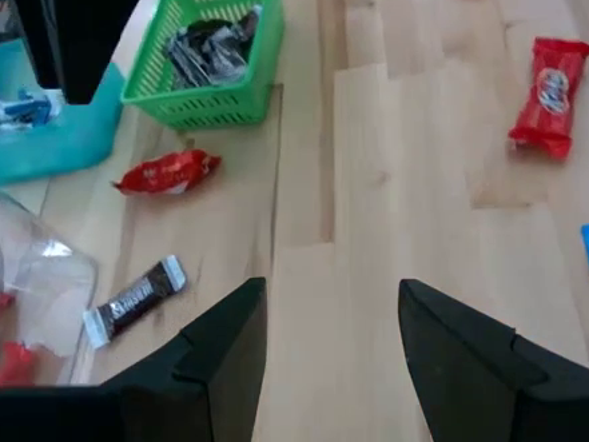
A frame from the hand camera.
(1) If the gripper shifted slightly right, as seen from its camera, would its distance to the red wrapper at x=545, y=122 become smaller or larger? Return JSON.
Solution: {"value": "smaller"}
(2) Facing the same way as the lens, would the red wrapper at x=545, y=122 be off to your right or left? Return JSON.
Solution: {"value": "right"}
